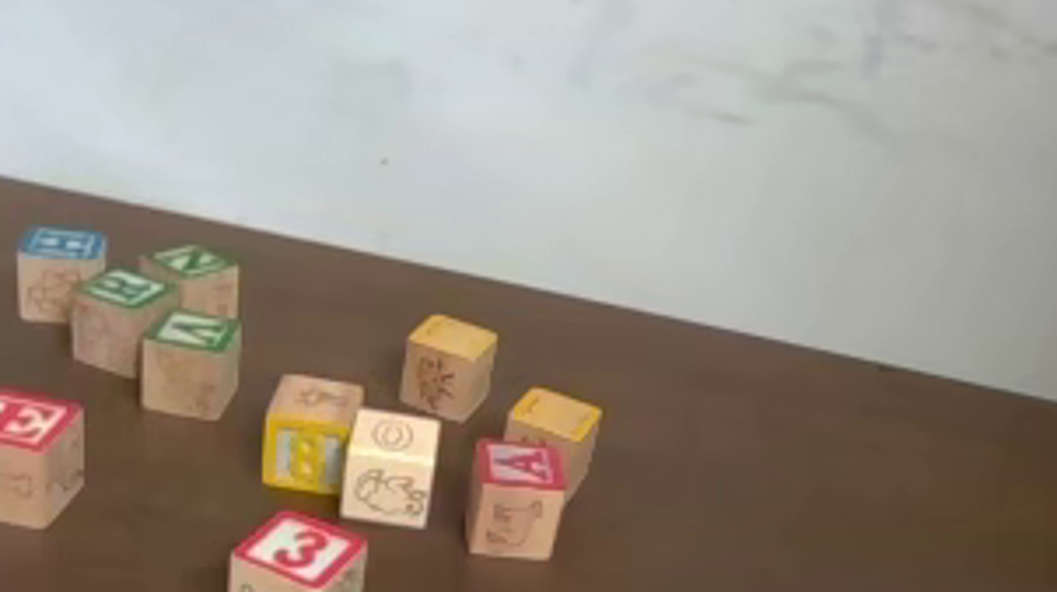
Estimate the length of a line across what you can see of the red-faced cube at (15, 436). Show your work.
Real size ~ 4.3 cm
Endpoints: (15, 390), (15, 523)
Size in the image = 523 - 390 = 133 px
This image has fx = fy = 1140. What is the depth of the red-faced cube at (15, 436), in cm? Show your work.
Distance from the camera = focal length * real size / size in the image = 1140 * 4.3 / 133 = 36.9 cm
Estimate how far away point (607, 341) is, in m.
0.58
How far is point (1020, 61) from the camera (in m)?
0.56
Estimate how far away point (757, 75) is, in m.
0.56
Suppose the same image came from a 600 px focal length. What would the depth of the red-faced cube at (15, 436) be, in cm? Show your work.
Distance from the camera = focal length * real size / size in the image = 600 * 4.3 / 133 = 19.4 cm
